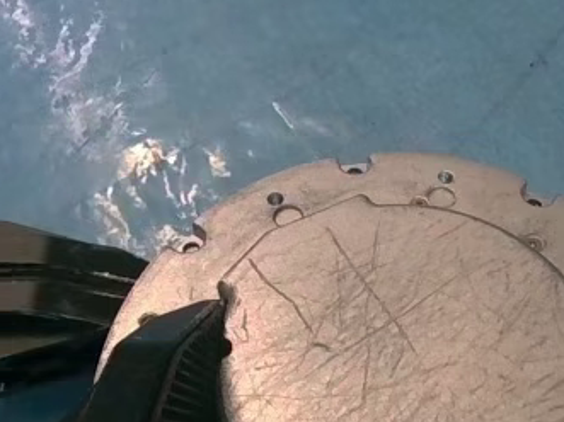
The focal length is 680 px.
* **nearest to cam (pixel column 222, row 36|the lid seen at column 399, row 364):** The lid seen at column 399, row 364
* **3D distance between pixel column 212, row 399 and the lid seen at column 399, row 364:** 26 mm
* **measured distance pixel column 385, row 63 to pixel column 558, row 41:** 53 mm
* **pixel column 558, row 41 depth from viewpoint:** 200 mm
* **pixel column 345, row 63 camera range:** 206 mm
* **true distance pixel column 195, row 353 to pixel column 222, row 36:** 149 mm
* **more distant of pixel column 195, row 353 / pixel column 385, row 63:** Pixel column 385, row 63
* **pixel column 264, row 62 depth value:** 210 mm
